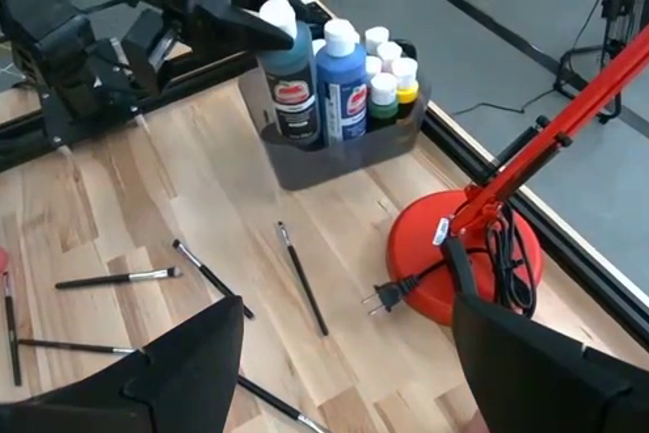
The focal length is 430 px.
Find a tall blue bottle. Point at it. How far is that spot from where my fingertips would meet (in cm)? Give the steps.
Where the fingertips would meet: pixel (356, 308), depth ≈ 10.9 cm
Tall blue bottle: pixel (287, 66), depth ≈ 36.4 cm
Ahead = object depth - fingertip depth = 36.4 - 10.9 = 25.5 cm
Right of the fingertips ≈ -3.4 cm
Down from the fingertips ≈ -16.4 cm
Straight-line distance = √(ahead² + right² + down²) = √(25.5² + (-3.4)² + (-16.4)²) = 30.5 cm
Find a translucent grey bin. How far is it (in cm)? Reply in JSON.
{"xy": [304, 168], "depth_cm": 48.2}
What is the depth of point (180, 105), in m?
0.609
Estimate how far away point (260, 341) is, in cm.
40.5
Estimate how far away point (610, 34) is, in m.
1.465
